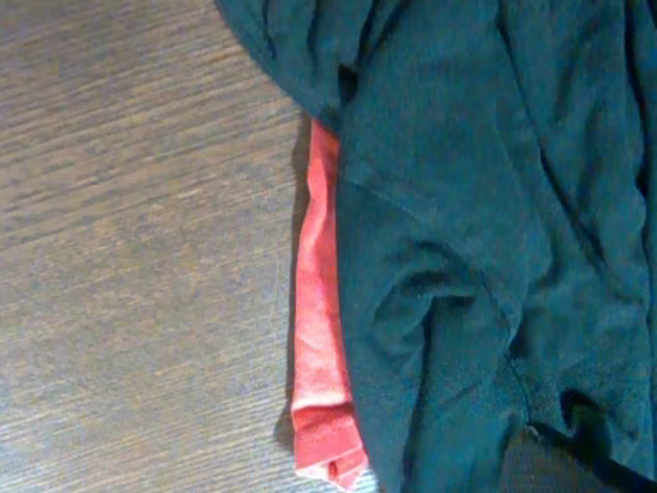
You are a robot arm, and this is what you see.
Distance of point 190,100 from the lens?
19.6 cm.

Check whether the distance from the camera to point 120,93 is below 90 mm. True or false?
False.

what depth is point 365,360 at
20.9 cm.

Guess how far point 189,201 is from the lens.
20.3 cm.

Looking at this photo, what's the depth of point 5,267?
19.3 cm.

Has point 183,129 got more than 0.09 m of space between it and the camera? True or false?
True.

